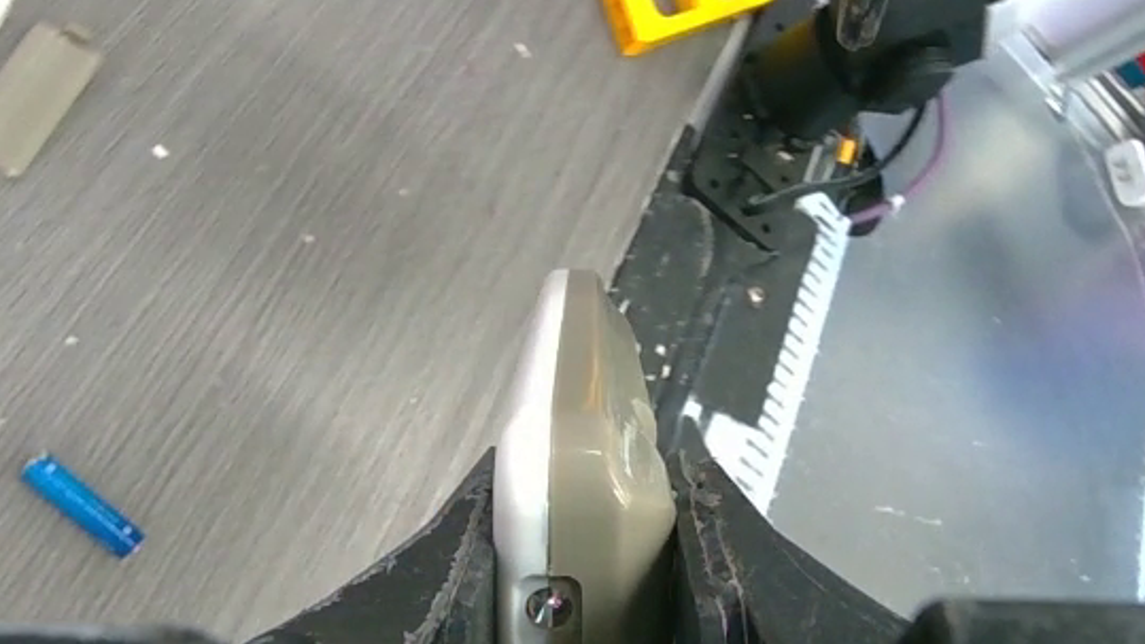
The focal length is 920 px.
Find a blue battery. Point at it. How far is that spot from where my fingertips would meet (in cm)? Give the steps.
Where the fingertips would meet: at (601, 461), depth ≈ 14.9 cm
Blue battery: at (47, 475), depth ≈ 29.3 cm
Ahead = object depth − fingertip depth = 29.3 − 14.9 = 14.4 cm
Right of the fingertips ≈ -18.1 cm
Down from the fingertips ≈ 2.2 cm
Straight-line distance = √(ahead² + right² + down²) = √(14.4² + (-18.1)² + 2.2²) = 23.2 cm
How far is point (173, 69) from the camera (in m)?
0.360
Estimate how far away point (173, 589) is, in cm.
31.2
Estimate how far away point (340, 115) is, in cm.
39.6
